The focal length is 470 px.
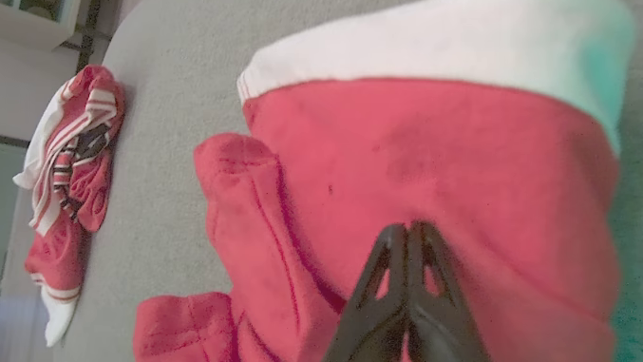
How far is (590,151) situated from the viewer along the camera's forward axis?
82mm

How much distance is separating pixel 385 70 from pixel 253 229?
6.2 centimetres

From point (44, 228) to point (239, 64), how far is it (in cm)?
29.4

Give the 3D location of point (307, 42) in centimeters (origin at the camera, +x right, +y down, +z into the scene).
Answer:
(-0.4, -4.3, 15.1)

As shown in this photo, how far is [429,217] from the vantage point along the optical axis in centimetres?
9.7

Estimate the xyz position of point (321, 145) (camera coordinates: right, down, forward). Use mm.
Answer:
(0, -10, 136)

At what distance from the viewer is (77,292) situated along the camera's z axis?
1.607 ft

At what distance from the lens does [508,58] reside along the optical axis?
0.285 feet

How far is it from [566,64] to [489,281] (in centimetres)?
4.3

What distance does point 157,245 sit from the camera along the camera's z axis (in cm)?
34.4

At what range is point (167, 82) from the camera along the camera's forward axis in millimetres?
388

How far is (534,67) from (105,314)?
423 mm

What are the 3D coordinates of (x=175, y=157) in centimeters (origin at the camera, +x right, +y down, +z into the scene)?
(-9.8, -1.6, 34.2)

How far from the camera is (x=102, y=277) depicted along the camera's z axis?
440 millimetres

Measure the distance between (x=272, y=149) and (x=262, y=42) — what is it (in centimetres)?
13.2

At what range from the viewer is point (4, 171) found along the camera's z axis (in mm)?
2315

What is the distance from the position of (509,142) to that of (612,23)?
3.1 centimetres

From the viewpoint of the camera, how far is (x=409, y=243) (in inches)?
3.66
